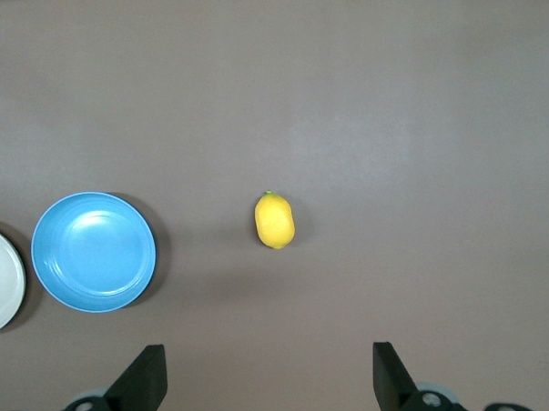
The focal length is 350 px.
Prompt: Distance from the end of the fingers to the lemon located at (274, 218), please. In centimetres, please. Say it as you would aloud.
Response: thirty-seven centimetres

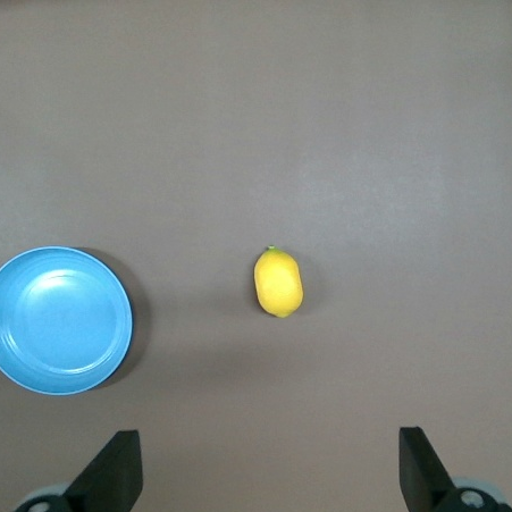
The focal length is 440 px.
Prompt: Distance from the end of the fingers to the lemon located at (278, 284), please. In centimetres, please. Say it as you would aloud.
Response: thirty-eight centimetres

